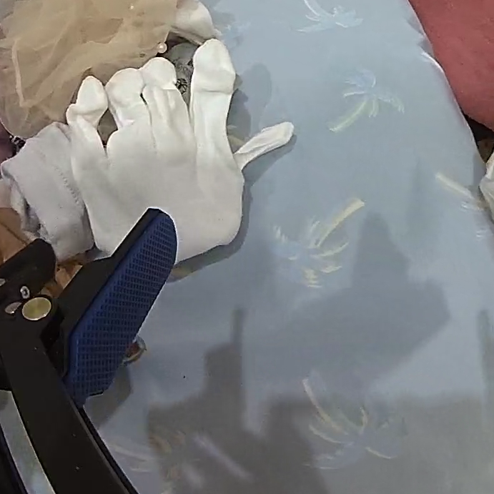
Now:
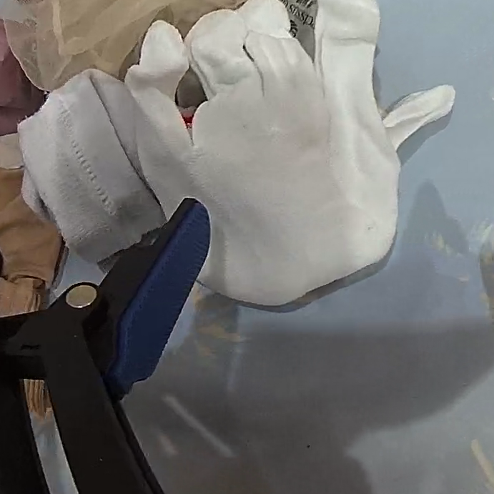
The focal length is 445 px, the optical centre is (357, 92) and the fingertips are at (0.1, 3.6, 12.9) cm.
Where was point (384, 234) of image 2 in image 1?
[230, 224]
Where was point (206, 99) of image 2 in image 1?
[116, 129]
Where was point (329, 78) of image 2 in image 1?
[197, 117]
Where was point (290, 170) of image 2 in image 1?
[168, 178]
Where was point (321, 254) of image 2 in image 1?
[185, 236]
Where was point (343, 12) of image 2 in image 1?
[209, 72]
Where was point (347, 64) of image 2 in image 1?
[210, 108]
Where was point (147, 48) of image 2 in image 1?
[81, 93]
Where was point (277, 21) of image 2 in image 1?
[166, 77]
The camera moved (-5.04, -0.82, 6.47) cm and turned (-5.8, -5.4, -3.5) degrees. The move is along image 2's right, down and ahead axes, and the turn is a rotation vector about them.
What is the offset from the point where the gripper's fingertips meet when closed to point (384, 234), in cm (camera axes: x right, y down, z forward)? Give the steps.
Same point in image 1: (230, 224)
Lens distortion: too large to triangulate
Depth ≈ 13.6 cm
Right of the camera ≈ 0.8 cm
Down from the camera ≈ 4.5 cm
From the fingertips = (right, down, depth) − fingertips = (0.8, 4.5, 13.6) − (0.1, 3.6, 12.9) = (0.7, 0.9, 0.7) cm
Between the fingers? maybe
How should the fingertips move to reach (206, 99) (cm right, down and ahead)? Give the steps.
Same point in image 1: (116, 129)
Lens distortion: too large to triangulate
Depth ≈ 13.3 cm
Right of the camera ≈ -4.7 cm
Down from the camera ≈ 0.2 cm
From the fingertips = (right, down, depth) − fingertips = (-4.7, 0.2, 13.3) − (0.1, 3.6, 12.9) = (-4.8, -3.4, 0.4) cm
Between the fingers? no
